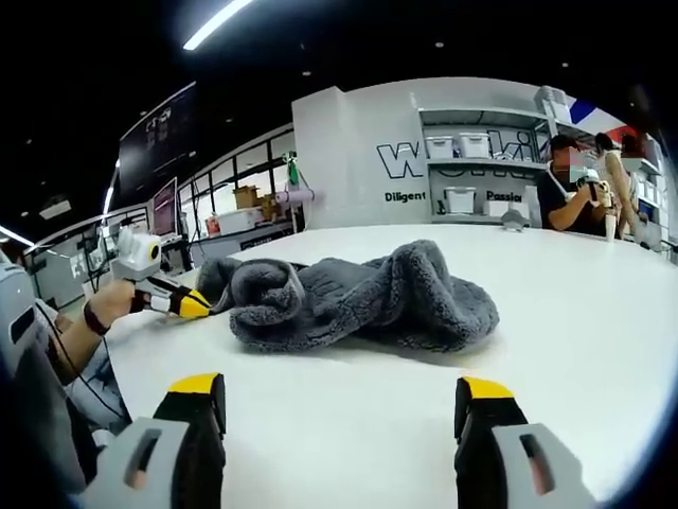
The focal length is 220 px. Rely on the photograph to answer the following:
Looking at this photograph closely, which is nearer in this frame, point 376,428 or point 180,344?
point 376,428

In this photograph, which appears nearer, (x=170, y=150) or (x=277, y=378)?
(x=277, y=378)

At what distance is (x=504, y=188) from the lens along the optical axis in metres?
2.252

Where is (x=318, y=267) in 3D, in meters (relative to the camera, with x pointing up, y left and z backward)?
(0.006, 0.031, -0.295)

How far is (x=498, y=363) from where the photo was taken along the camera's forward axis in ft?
0.473

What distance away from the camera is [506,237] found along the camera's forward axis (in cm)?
61.6

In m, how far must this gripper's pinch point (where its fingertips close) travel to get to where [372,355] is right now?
0.070

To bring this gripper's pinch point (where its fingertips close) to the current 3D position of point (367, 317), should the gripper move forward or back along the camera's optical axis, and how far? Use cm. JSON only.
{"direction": "forward", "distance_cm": 6.4}

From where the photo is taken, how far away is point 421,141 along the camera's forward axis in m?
2.039

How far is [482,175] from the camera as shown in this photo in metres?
2.328

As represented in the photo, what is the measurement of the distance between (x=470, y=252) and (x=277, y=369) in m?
0.489

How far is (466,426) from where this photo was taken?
0.201 feet

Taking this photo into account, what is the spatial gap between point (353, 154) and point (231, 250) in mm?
2139

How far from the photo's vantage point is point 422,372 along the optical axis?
160mm

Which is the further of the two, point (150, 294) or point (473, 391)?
point (150, 294)

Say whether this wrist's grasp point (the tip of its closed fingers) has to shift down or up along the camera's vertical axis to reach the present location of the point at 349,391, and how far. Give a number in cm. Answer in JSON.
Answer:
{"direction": "down", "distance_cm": 3.6}

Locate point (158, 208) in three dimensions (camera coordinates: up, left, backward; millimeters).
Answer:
(301, 866, -759)

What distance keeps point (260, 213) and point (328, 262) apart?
264.7cm

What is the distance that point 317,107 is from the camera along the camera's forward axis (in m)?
2.752

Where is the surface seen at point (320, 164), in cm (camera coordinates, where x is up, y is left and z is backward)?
(158.9, 31.1, -303.0)

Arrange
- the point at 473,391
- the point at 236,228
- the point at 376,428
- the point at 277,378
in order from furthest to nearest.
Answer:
the point at 236,228
the point at 277,378
the point at 376,428
the point at 473,391

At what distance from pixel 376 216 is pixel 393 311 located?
3.036m

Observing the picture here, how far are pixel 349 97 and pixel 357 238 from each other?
10.145 feet

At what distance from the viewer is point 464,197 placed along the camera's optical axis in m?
2.173

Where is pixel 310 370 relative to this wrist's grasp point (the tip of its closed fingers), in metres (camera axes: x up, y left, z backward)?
(-0.031, 0.038, -0.054)

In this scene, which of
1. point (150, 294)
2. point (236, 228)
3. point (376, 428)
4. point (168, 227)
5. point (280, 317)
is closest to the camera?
point (376, 428)

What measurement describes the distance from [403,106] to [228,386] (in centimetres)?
351.1
